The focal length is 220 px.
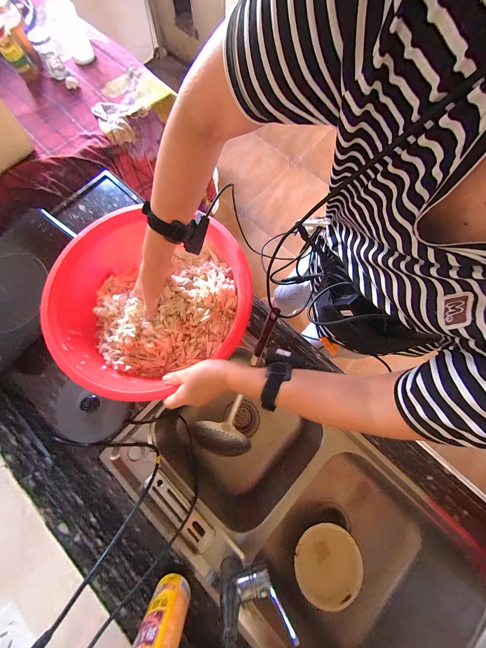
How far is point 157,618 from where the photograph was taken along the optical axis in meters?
0.322

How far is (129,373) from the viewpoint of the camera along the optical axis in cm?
45.5

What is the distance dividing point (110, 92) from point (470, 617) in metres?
1.697

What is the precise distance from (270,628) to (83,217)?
1044 millimetres

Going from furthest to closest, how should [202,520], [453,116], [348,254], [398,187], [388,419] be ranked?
[202,520]
[348,254]
[388,419]
[398,187]
[453,116]

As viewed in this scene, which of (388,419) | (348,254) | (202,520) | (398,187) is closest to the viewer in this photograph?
(398,187)

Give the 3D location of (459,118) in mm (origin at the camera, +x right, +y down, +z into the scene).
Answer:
(144, -136, 145)

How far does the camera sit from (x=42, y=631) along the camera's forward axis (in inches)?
11.09

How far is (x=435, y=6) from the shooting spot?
0.121 m

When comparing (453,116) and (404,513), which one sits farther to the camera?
(404,513)

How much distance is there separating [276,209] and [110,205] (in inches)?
44.52

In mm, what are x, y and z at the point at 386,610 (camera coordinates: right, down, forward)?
(343, 683, 521)

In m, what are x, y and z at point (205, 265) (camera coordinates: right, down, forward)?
(-0.084, -0.130, 0.484)

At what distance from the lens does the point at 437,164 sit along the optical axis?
0.558 ft

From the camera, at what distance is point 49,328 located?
408mm

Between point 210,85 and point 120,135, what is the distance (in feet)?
2.244

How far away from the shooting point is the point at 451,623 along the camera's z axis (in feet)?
1.465

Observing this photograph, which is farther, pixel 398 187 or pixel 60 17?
pixel 60 17

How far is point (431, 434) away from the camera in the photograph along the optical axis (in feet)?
0.732

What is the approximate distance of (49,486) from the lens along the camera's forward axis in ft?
1.371

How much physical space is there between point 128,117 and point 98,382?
84.9 cm

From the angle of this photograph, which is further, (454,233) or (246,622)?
(246,622)

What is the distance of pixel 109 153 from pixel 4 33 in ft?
1.552
